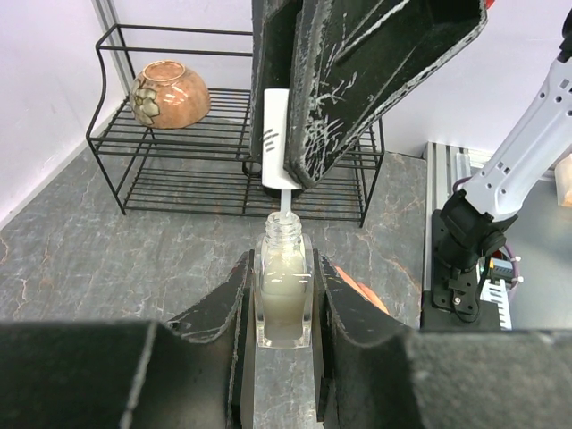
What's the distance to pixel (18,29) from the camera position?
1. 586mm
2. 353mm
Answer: 1
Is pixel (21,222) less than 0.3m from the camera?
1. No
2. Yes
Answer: 1
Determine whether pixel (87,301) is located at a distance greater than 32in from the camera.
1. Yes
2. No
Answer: 2
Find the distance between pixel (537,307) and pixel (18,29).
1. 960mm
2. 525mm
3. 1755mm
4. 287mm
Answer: 1
